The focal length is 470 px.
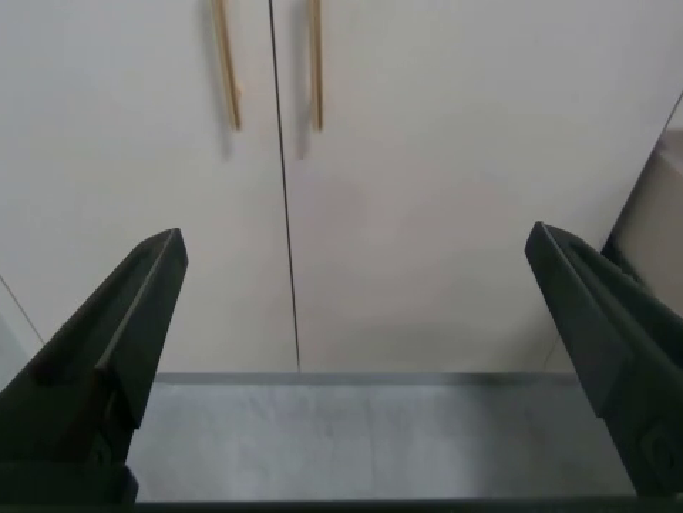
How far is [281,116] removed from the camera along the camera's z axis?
42.7cm

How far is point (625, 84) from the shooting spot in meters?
0.414

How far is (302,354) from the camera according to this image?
664mm

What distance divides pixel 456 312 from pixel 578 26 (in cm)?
34.1

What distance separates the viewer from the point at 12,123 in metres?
0.433

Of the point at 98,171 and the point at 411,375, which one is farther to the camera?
the point at 411,375

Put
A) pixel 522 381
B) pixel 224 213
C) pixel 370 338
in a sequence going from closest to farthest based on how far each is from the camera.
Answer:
1. pixel 224 213
2. pixel 370 338
3. pixel 522 381

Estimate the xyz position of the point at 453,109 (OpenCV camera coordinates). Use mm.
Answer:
(101, -134, 424)

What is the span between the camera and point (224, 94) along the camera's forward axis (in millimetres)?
413

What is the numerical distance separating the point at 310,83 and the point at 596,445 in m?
0.707

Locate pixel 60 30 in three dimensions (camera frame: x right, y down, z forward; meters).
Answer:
(-0.237, -0.190, 0.379)

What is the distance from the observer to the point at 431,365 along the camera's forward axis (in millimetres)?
692

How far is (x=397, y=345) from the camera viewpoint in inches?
25.88

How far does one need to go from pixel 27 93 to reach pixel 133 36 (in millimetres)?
124

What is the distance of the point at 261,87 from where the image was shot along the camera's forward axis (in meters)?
0.409

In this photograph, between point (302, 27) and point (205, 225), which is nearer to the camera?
point (302, 27)

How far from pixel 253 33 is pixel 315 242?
0.224 meters

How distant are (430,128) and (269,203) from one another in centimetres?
17.8

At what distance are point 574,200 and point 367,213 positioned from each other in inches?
8.62

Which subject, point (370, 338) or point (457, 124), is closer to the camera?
point (457, 124)

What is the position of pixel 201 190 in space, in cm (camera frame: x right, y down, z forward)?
(-14.6, -6.9, 47.7)

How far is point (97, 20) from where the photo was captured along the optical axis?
0.374 m

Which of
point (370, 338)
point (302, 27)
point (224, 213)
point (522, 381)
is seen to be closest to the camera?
point (302, 27)
